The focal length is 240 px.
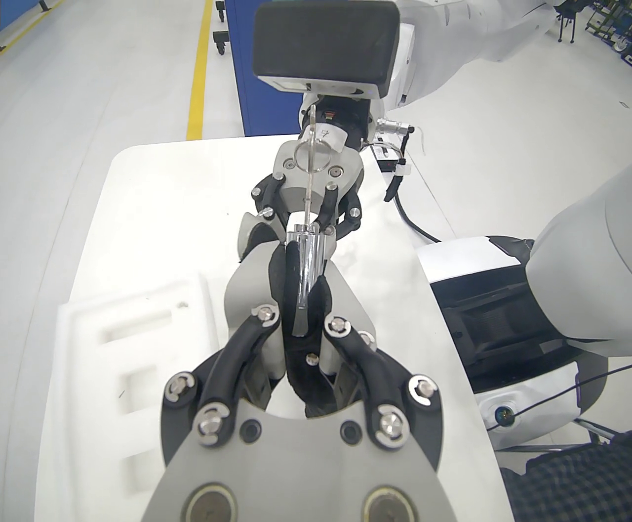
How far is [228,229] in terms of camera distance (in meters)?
0.44

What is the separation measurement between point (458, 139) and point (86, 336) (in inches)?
85.04

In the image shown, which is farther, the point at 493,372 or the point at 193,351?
the point at 493,372

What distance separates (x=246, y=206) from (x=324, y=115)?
302 mm

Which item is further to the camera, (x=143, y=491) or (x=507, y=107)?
(x=507, y=107)

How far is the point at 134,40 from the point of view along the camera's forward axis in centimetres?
212.7

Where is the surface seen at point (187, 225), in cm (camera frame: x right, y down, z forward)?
(-21.8, -7.5, 44.2)

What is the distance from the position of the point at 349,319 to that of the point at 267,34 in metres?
0.13

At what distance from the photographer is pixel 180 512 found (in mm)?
45

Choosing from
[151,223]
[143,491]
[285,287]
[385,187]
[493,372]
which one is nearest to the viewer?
[285,287]

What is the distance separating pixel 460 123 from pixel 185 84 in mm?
2125

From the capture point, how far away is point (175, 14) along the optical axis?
2.47 meters

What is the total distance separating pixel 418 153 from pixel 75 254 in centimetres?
201.5

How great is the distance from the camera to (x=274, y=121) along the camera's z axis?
1.08 m

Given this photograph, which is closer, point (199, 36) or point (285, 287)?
point (285, 287)

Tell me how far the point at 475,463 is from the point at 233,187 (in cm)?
60.0

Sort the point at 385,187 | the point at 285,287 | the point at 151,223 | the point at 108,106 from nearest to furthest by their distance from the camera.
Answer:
the point at 285,287 < the point at 151,223 < the point at 385,187 < the point at 108,106

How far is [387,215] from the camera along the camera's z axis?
475 mm

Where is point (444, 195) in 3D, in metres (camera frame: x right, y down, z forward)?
(0.833, -0.411, 1.360)

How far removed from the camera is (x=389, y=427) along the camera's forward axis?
58mm

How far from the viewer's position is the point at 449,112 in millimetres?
1763

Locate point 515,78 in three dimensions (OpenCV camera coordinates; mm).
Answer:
(2100, -1848, 2106)

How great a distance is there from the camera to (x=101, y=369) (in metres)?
0.29
